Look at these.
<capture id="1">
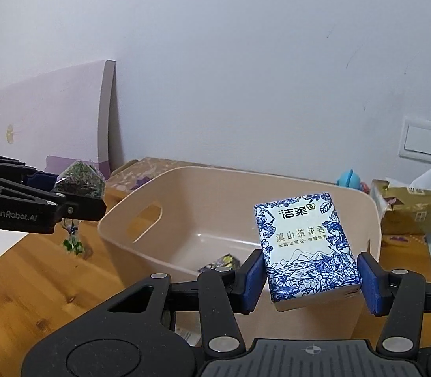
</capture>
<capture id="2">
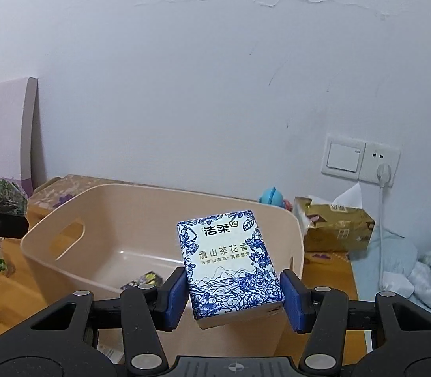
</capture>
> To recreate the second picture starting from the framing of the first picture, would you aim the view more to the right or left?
Right
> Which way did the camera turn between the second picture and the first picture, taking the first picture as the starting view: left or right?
Right
